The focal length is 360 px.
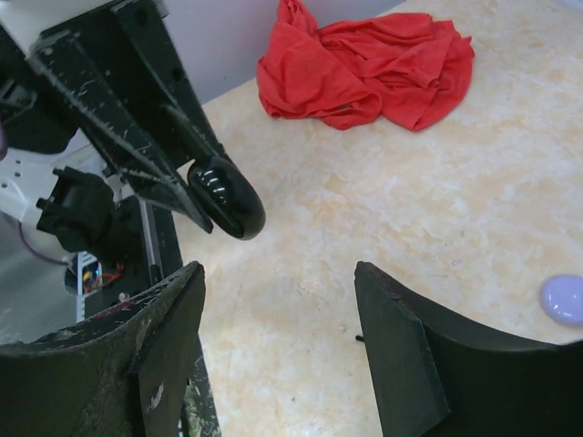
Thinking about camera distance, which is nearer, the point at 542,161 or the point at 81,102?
the point at 81,102

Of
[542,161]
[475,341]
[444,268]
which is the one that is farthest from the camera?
[542,161]

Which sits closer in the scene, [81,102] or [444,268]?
[81,102]

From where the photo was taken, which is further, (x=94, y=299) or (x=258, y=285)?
(x=94, y=299)

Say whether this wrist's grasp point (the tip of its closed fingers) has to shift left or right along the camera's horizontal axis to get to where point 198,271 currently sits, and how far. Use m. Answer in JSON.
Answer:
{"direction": "left", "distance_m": 0.031}

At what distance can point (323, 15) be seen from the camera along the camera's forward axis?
0.691 m

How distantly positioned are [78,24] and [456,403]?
0.738 feet

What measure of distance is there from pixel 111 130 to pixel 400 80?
47.2 centimetres

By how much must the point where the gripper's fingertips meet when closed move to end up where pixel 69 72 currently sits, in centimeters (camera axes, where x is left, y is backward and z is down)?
(10.7, -2.6, -9.4)

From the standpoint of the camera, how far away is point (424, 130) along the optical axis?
1.663 ft

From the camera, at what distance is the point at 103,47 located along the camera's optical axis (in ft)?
0.625

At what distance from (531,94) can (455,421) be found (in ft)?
1.836

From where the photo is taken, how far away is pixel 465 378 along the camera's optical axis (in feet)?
0.199

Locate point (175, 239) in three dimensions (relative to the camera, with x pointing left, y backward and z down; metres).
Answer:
(0.175, -0.537, 0.028)

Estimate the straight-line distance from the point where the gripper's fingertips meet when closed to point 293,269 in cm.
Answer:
30.4

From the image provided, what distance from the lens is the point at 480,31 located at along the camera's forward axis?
0.582 m

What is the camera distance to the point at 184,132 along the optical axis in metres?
0.223

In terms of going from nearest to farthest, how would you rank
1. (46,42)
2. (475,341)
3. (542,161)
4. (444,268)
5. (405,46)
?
(475,341), (46,42), (444,268), (542,161), (405,46)

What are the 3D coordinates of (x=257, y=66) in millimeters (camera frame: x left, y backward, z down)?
(62, -650, -283)

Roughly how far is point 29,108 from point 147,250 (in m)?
0.294

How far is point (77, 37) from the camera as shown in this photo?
182 mm

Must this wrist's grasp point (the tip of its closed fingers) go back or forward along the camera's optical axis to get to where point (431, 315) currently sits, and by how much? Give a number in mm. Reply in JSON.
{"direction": "back", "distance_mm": 60}

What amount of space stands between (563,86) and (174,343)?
1.949ft

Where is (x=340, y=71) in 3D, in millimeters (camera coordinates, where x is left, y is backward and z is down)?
(-76, -556, -235)

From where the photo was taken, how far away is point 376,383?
0.117 meters

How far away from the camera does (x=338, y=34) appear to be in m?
0.618

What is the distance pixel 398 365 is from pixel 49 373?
0.079 meters
